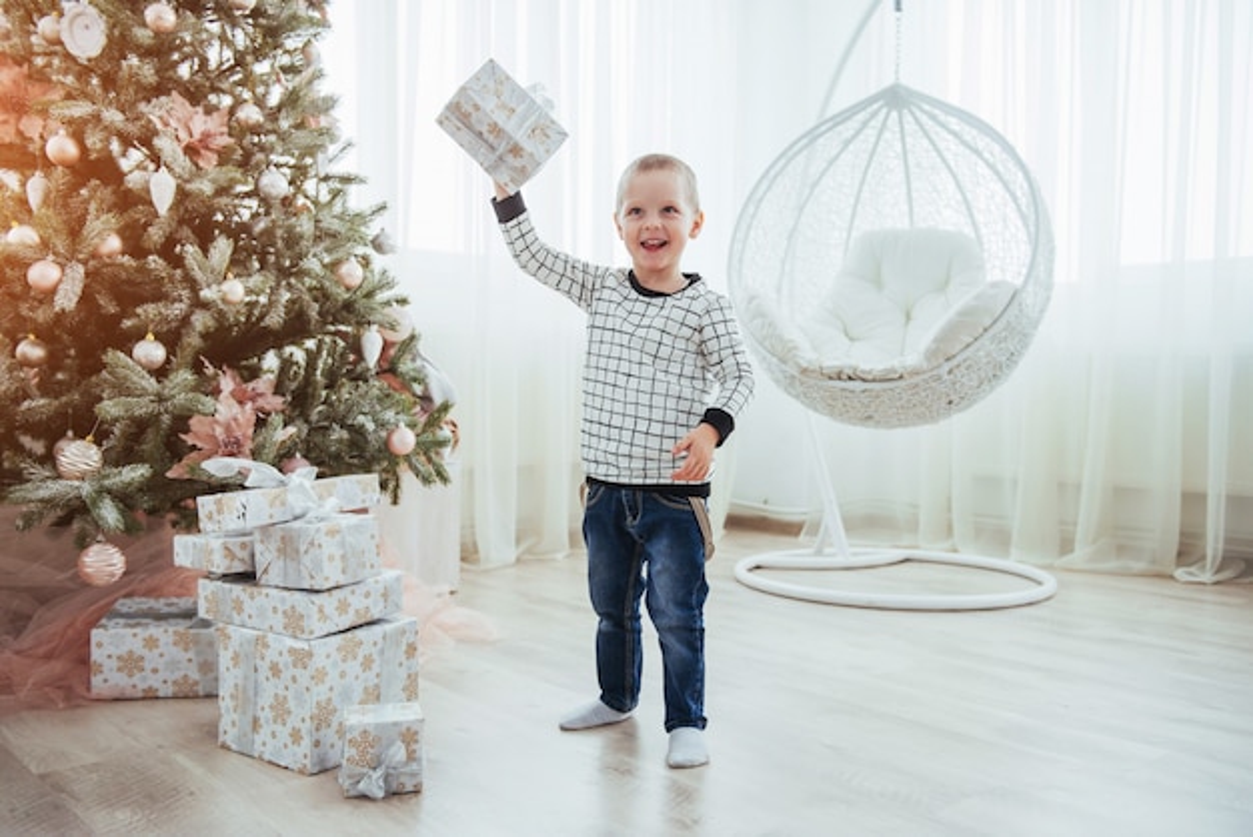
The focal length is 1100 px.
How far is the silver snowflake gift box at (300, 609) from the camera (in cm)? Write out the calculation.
Edges: (197, 611), (402, 603)
Real span ~ 29.2 cm
Apparent span = sqrt((402 - 197)**2 + (611 - 603)**2) = 205 px
Distance from the camera = focal length * real span / apparent span = 1100 * 29.2 / 205 = 156.7 cm
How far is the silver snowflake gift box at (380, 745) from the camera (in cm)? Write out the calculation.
Edges: (379, 704), (379, 800)
Real span ~ 12.5 cm
Apparent span = 800 - 704 = 96 px
Distance from the camera = focal length * real span / apparent span = 1100 * 12.5 / 96 = 143.2 cm
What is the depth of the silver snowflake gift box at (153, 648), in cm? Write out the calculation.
Edges: (89, 650), (217, 650)
Real span ~ 21.3 cm
Apparent span = 217 - 89 = 128 px
Distance from the camera = focal length * real span / apparent span = 1100 * 21.3 / 128 = 183.0 cm
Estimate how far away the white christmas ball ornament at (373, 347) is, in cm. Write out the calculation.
Edges: (369, 327), (375, 368)
Real span ~ 8.0 cm
Apparent span = sqrt((375 - 369)**2 + (368 - 327)**2) = 41 px
Distance from the camera = focal length * real span / apparent span = 1100 * 8.0 / 41 = 214.6 cm
